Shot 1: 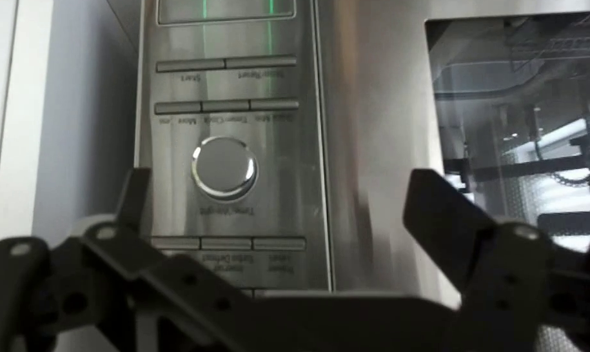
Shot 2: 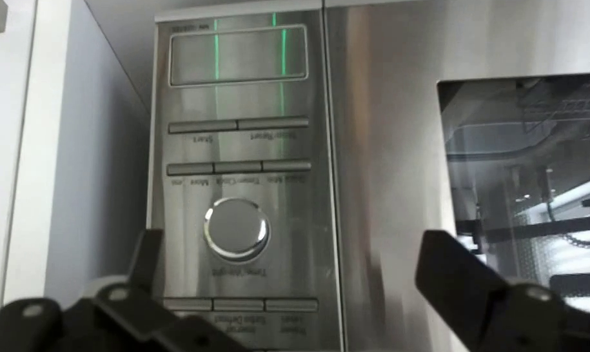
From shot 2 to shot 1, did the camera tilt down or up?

down

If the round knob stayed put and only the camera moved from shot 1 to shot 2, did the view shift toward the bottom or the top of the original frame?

the top

